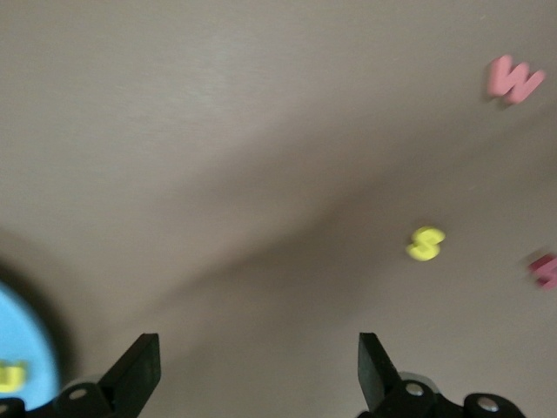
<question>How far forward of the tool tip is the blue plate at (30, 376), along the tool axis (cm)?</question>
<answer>9 cm in the pointing direction.</answer>
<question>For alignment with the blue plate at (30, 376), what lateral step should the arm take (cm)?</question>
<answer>Probably 18 cm left.</answer>
